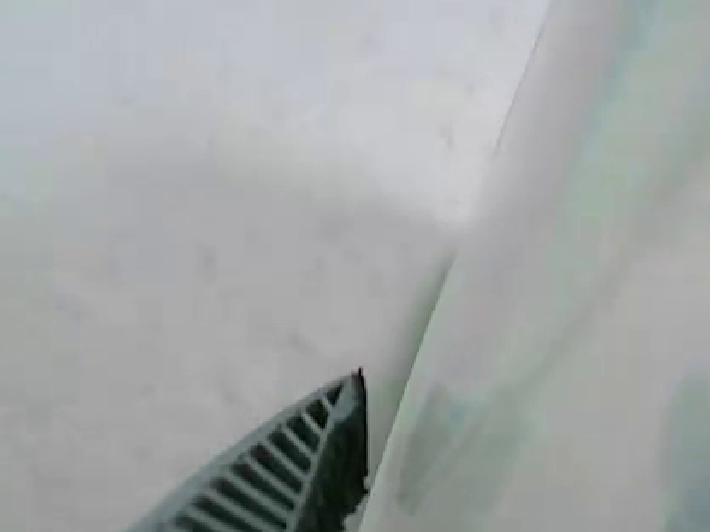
Please report the distance between the lens and the spot at 221,283. A rough figure will do. Reply in plain English. -> Seen from the camera, the spot at 221,283 lies at a depth of 22 centimetres.
Any idea how far the spot at 170,262 is from the spot at 255,327? A rough figure will do. Reply in plain English. -> A string stretched from the spot at 170,262 to the spot at 255,327 would measure 3 centimetres.
Depth estimate for the spot at 190,240, please. A rough figure will do. Reply in plain English. -> The distance from the camera to the spot at 190,240 is 23 centimetres.
